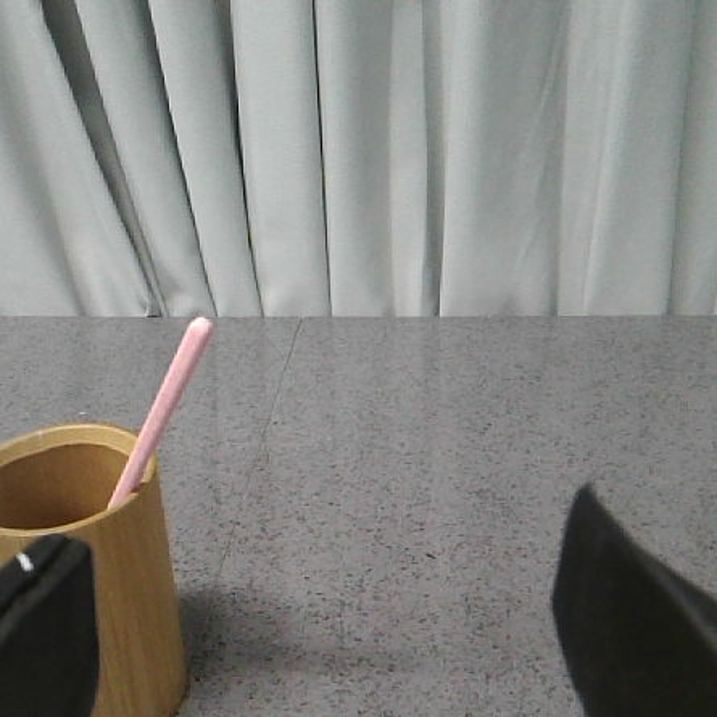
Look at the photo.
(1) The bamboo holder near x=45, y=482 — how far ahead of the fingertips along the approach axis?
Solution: Looks like 23.0 centimetres.
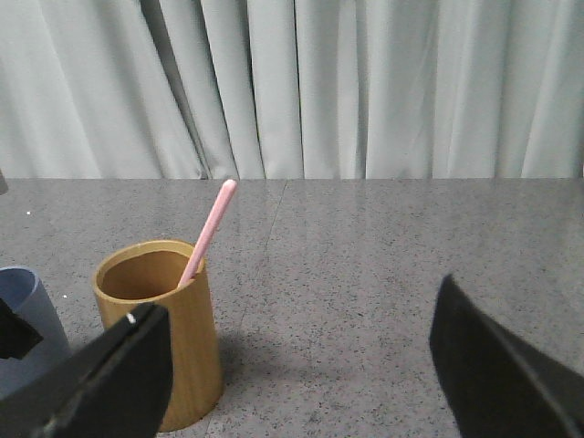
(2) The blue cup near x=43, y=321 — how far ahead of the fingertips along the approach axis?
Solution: Looks like 20.4 centimetres.
